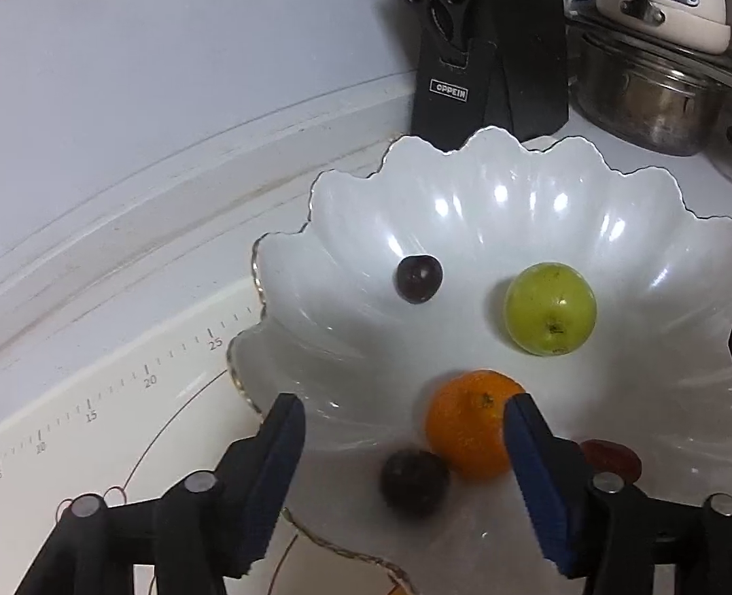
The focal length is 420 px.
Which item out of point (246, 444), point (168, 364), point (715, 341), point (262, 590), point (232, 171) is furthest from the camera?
point (232, 171)

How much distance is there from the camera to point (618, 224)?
0.790 feet

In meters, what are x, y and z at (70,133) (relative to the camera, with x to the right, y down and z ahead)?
(-0.222, -0.118, 0.235)

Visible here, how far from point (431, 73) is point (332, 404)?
0.296 m

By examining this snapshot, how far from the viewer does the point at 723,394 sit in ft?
0.518

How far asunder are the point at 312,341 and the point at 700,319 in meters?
0.227

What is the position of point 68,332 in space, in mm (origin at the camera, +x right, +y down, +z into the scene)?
(-233, 27, 266)

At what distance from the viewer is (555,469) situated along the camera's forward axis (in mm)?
77

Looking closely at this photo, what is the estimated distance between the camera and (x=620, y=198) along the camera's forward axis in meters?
0.237

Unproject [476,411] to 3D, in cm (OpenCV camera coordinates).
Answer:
(4.3, 4.4, 15.5)

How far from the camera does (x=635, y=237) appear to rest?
0.234 metres

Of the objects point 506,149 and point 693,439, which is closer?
point 693,439

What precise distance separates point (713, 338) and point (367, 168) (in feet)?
1.041

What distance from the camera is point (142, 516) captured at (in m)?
0.071

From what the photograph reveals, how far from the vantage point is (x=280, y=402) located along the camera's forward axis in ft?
0.355

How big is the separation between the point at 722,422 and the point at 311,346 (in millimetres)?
216

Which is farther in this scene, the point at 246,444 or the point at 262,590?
the point at 262,590

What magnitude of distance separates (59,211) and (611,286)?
40.7cm

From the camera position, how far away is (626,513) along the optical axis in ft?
0.198

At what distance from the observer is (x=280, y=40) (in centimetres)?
29.4

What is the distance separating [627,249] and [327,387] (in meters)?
0.211

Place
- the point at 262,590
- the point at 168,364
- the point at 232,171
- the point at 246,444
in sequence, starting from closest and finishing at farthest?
the point at 246,444 → the point at 262,590 → the point at 168,364 → the point at 232,171

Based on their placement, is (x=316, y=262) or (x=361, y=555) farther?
(x=316, y=262)
